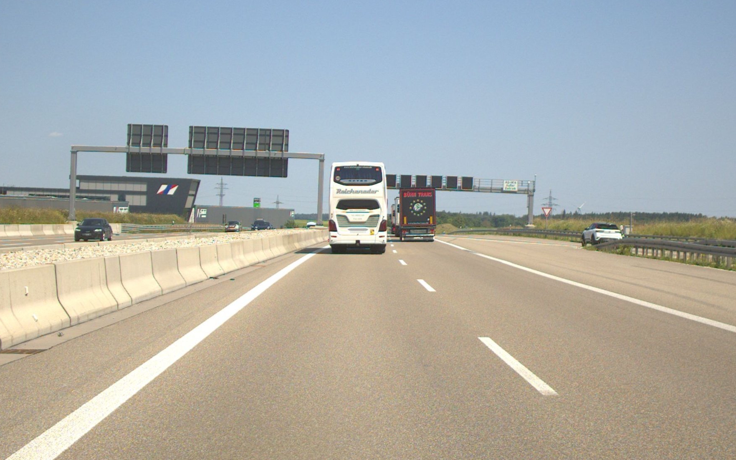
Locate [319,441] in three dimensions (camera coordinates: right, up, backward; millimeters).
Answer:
(-333, -1428, -9746)

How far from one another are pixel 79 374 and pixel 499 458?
18.6ft

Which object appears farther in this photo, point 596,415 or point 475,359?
point 475,359

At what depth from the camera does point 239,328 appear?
63.3 ft

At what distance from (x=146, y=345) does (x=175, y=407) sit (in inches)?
211

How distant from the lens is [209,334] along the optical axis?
18.3 meters

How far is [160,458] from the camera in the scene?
8.94m

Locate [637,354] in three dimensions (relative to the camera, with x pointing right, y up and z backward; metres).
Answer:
(3.05, -1.39, -16.16)

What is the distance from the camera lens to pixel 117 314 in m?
21.8

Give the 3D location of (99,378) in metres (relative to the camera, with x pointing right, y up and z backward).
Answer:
(-2.49, -1.37, -13.29)

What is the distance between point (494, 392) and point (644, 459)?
3.45 m

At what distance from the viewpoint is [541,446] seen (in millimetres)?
9611

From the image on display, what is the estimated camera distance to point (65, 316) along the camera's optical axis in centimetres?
1876

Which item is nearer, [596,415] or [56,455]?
[56,455]

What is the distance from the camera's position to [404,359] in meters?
15.4

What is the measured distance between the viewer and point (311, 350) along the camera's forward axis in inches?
641

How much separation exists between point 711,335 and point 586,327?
6.02ft

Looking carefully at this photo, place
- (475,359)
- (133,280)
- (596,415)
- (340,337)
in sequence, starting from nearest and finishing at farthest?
(596,415) → (475,359) → (340,337) → (133,280)

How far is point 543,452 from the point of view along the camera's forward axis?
9306 millimetres

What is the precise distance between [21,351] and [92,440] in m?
6.63

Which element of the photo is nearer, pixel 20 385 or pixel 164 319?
pixel 20 385

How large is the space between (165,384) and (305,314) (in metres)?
9.20

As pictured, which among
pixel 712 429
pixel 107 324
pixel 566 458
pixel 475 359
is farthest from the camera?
pixel 107 324
